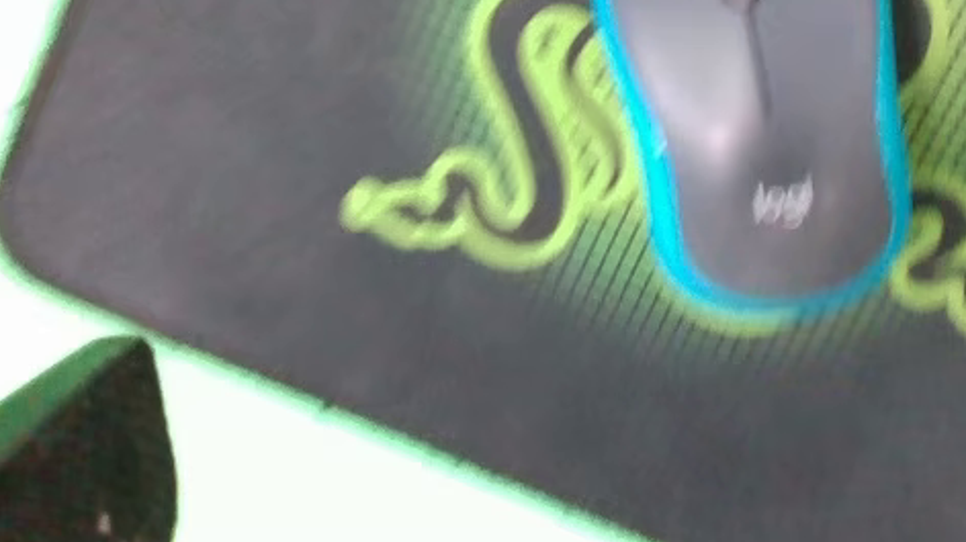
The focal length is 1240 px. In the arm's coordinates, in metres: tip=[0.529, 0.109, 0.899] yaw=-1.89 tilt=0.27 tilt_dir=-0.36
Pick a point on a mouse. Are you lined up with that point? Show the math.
Mouse: pixel (760, 93)
Spot straight below the gripper: (635, 172)
Offset right in the picture ≈ 0.024 m
Offset up in the picture ≈ 0.016 m
Picture right, in the arm's axes = (cos(yaw), sin(yaw)) = (cos(-1.89), sin(-1.89)) = (-0.314, -0.949)
Picture up, in the arm's axes = (-sin(yaw), cos(yaw)) = (0.949, -0.314)
Move = offset right × picture right + offset up × picture up = 0.024 × (-0.314, -0.949) + 0.016 × (0.949, -0.314) = (0.008, -0.028) m
New position = tip + move = (0.529, 0.109) + (0.008, -0.028) = (0.537, 0.081) m
Length of the move = √(0.008² + (-0.028)²) = 0.029 m
Lined up (within 0.02 m)? 0.029 ≥ 0.02, so no
